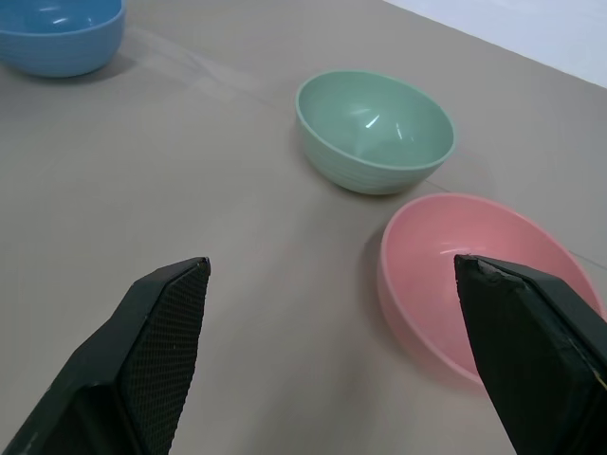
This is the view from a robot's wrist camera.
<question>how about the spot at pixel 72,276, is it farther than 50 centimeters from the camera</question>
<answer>No</answer>
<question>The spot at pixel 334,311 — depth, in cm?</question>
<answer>24.4</answer>
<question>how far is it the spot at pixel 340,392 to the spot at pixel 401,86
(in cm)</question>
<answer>26.6</answer>
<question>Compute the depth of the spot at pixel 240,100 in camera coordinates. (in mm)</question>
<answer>377</answer>
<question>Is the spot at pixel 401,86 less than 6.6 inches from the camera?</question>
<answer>No</answer>
